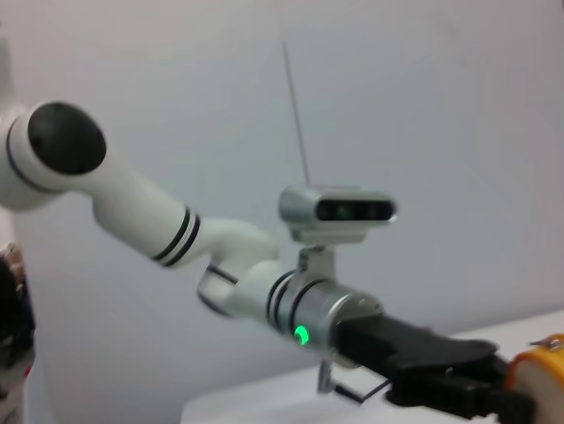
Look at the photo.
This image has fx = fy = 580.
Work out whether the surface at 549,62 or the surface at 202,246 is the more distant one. the surface at 549,62
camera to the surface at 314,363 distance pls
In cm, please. 85.9 centimetres
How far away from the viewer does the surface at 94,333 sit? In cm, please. 83.0 centimetres
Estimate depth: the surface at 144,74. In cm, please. 84.3 centimetres
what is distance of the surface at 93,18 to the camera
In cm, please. 83.1 centimetres
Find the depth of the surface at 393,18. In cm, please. 86.2 centimetres
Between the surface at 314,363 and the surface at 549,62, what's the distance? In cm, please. 57.2 centimetres
